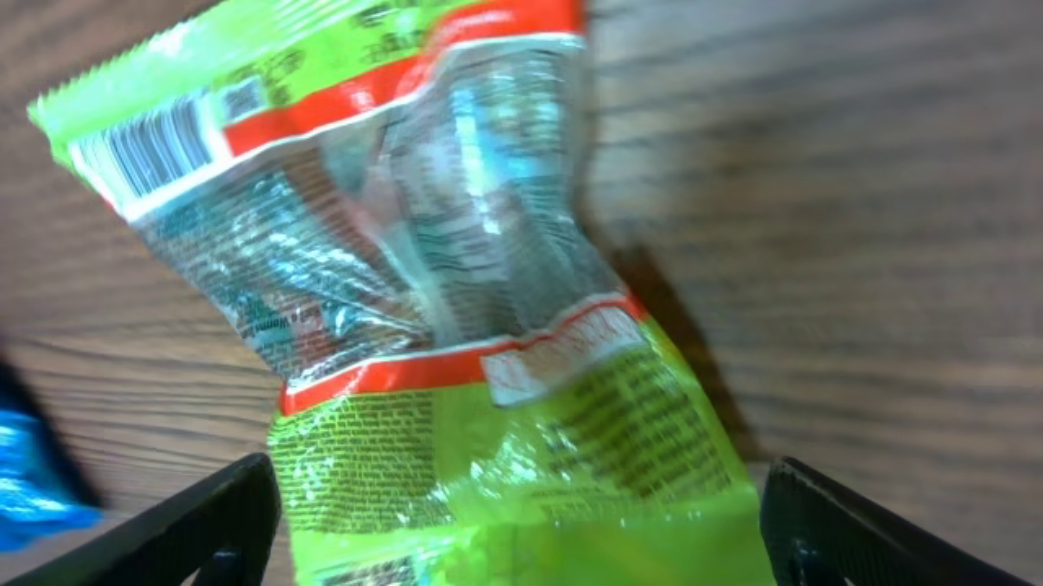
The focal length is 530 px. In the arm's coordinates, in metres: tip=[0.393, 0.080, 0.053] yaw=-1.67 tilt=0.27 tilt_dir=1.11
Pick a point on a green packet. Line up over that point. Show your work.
Green packet: pixel (551, 489)
Spot straight below the gripper: (545, 409)
Error right in the image ≈ 0.003 m
Error up in the image ≈ -0.018 m
Image right, in the arm's axes = (cos(yaw), sin(yaw)) = (cos(-1.67), sin(-1.67)) = (-0.099, -0.995)
Image up, in the arm's axes = (-sin(yaw), cos(yaw)) = (0.995, -0.099)
Move = error right · image right + error up · image up = 0.003 · (-0.099, -0.995) + (-0.018) · (0.995, -0.099) = (-0.018, -0.001) m
Target = tip + move = (0.393, 0.080) + (-0.018, -0.001) = (0.375, 0.079) m
Length of the move = √((-0.018)² + (-0.001)²) = 0.018 m
Already lined up (within 0.02 m)? 0.018 < 0.02, so yes
